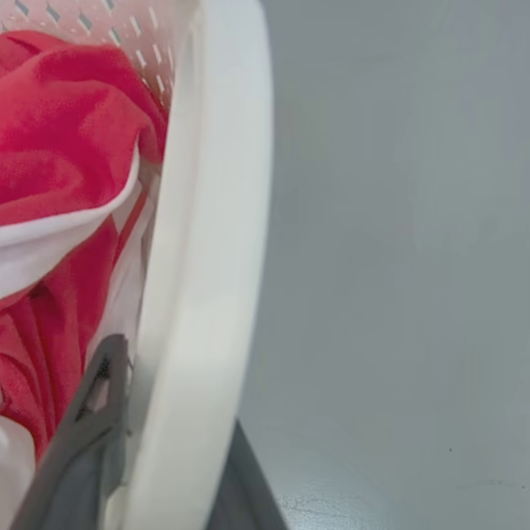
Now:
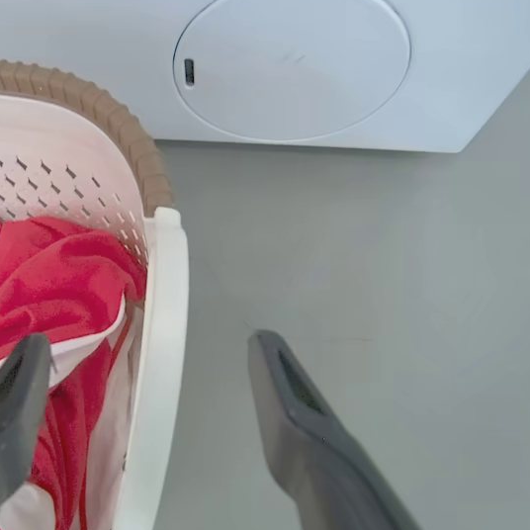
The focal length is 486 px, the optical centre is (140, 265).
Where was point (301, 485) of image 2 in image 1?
on the gripper
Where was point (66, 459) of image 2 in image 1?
[53, 384]
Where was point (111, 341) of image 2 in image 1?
[117, 220]
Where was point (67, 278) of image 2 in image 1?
[50, 114]
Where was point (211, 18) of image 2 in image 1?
out of view
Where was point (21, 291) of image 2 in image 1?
out of view
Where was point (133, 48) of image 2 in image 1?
out of view
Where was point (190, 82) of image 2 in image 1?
out of view
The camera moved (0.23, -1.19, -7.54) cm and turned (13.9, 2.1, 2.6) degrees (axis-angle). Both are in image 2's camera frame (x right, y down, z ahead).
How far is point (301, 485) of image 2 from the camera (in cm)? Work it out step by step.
Same point in image 1: it moves with the camera, so can't triangulate
Depth ≈ 7.6 cm
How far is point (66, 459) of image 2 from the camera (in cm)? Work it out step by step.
Same point in image 1: (53, 384)
Lens distortion: small
With the camera's turn undone = (53, 384) rotated by (-13.9, -2.1, -2.6) degrees = (34, 526)
Shift in y = 526 − 459 = 67 px
Pixels from centre = 526 − 265 = 261 px
Depth = (focal length × move down − pixels from centre × move ahead) ÷ shift = (486 × (-1.19) − 261 × (-7.54)) ÷ 67 = (-578.34 − (-1967.94)) ÷ 67 = 1389.6 ÷ 67 = 20.7 cm
